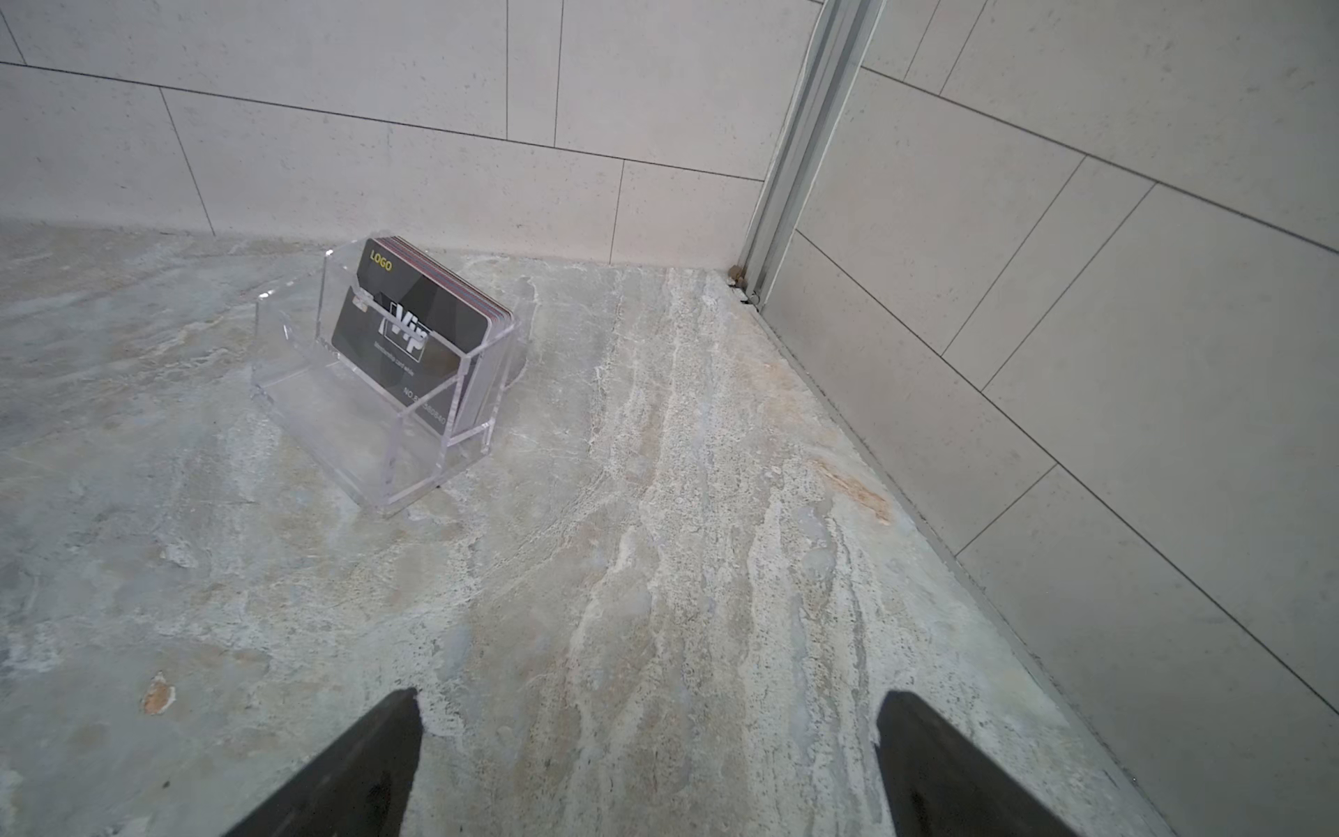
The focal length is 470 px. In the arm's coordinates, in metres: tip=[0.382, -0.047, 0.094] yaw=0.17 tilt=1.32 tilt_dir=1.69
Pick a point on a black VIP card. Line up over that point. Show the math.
Black VIP card: pixel (392, 350)
Spot straight below the gripper: (590, 835)
Error right in the image ~ -0.114 m
Error up in the image ~ 0.167 m
Image right, in the arm's axes = (cos(yaw), sin(yaw)) = (cos(0.17), sin(0.17)) = (0.986, 0.169)
Image up, in the arm's axes = (-sin(yaw), cos(yaw)) = (-0.169, 0.986)
Move = error right * image right + error up * image up = -0.114 * (0.986, 0.169) + 0.167 * (-0.169, 0.986) = (-0.141, 0.145) m
New position = tip + move = (0.382, -0.047) + (-0.141, 0.145) = (0.241, 0.098) m
Length of the move = sqrt((-0.141)**2 + 0.145**2) = 0.202 m
Lined up to begin with (within 0.02 m)? 0.202 >= 0.02, so no
